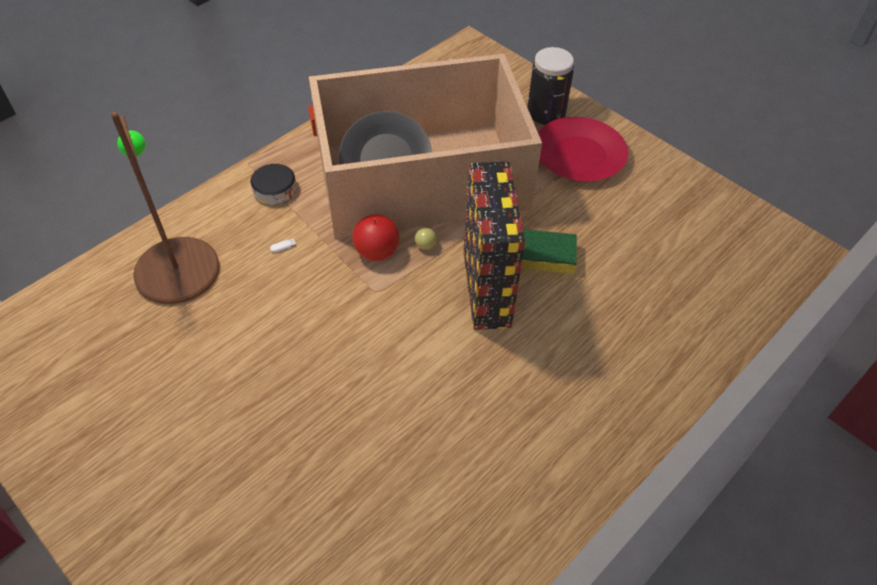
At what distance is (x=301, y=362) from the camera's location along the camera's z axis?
50.69 inches

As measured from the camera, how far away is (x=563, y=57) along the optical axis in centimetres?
156.2

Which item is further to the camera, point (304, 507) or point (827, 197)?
point (827, 197)

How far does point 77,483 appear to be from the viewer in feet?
3.789

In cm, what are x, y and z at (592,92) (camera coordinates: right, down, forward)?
(58.4, -75.7, 295.9)

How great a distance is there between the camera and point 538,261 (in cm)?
139.3

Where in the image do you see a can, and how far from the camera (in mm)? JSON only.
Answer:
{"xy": [273, 184], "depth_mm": 1483}

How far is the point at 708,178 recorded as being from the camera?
1.561 metres

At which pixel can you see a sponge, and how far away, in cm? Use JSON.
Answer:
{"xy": [550, 251], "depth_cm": 139.8}

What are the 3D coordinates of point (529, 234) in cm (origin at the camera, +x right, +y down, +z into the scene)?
(16.6, -10.6, 142.2)

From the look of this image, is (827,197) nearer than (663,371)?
No

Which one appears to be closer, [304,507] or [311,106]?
[304,507]

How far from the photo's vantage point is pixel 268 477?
3.822ft

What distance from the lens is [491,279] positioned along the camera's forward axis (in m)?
1.221

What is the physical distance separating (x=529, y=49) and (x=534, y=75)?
1.643 m

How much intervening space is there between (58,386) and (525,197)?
87.0 centimetres

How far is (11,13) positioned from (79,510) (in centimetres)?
283.5

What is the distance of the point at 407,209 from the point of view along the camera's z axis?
4.686 ft

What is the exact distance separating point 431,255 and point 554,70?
1.492 feet
